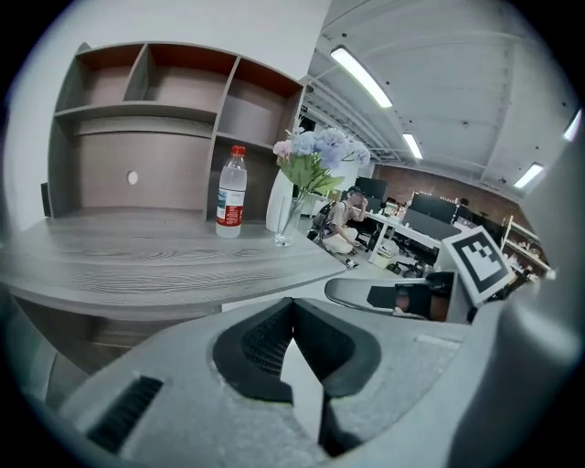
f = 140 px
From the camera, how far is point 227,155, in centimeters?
46.5 centimeters
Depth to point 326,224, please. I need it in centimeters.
199.7 centimeters
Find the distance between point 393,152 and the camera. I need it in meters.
3.566 meters
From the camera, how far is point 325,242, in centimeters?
200.8 centimeters
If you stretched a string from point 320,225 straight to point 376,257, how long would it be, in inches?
43.9 inches
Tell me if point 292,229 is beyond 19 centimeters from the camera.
Yes
